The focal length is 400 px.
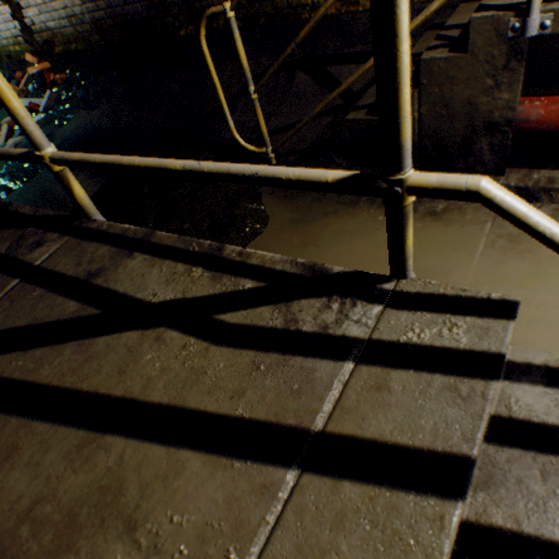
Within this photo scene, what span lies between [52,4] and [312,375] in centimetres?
654

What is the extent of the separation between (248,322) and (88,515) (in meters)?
0.53

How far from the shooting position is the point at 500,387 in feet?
2.95

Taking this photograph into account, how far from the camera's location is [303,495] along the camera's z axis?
0.68 metres

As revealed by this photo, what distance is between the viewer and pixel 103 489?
2.59 ft

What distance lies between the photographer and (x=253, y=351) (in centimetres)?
95

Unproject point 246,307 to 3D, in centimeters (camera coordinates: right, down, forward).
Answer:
(-9, 8, 106)

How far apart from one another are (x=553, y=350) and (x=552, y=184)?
3.62 feet

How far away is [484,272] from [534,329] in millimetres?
426

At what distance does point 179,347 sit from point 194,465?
0.32 meters

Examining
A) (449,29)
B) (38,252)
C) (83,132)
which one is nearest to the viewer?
(38,252)

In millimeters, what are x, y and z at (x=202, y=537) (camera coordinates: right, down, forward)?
(-137, 460, 677)

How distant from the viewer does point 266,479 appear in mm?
722

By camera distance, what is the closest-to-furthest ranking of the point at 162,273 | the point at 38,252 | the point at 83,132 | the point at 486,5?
1. the point at 162,273
2. the point at 38,252
3. the point at 486,5
4. the point at 83,132

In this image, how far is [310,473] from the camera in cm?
71

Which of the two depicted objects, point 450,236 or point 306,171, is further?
point 450,236

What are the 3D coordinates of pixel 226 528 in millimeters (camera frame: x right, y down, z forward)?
(-95, 444, 678)

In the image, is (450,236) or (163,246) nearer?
(163,246)

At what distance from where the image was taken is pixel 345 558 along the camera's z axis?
60cm

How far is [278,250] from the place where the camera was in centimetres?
279

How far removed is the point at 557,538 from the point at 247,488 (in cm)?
57

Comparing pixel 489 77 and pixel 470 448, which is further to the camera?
pixel 489 77

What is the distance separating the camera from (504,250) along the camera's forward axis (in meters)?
2.27
